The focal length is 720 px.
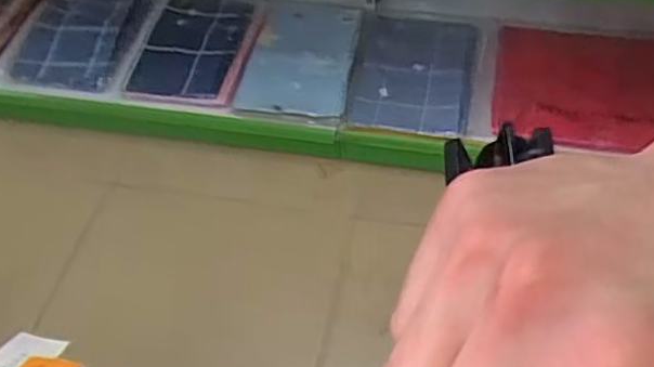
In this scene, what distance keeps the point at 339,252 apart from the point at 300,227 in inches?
4.46

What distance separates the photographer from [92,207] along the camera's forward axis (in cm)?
173.4

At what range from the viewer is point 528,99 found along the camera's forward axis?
5.305 feet

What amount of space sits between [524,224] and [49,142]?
1.857 m

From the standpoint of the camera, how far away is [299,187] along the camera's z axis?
65.54 inches

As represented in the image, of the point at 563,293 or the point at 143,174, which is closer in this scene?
the point at 563,293

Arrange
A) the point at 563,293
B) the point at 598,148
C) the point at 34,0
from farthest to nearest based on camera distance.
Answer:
the point at 34,0 → the point at 598,148 → the point at 563,293

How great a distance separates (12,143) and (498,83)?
123.4 centimetres

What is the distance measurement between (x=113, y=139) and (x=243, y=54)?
38.0cm

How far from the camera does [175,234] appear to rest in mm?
1689

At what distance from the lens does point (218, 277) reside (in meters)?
1.643

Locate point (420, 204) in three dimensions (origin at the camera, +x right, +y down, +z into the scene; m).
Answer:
(0.205, 0.045, 1.580)

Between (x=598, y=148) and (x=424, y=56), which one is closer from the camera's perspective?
(x=598, y=148)

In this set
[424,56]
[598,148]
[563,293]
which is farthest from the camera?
[424,56]

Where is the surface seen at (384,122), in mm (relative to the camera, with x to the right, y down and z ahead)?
(128, -134, 1590)

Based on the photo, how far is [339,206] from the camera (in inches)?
63.05

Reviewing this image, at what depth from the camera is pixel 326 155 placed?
5.516ft

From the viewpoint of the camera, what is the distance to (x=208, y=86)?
5.694 ft

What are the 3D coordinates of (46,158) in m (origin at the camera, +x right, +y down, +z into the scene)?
(-0.705, -0.063, 1.813)

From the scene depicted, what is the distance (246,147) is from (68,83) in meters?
0.486

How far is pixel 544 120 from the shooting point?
1.486 metres

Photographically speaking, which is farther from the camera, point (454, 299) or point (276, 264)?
point (276, 264)

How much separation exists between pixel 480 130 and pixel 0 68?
1.175 metres
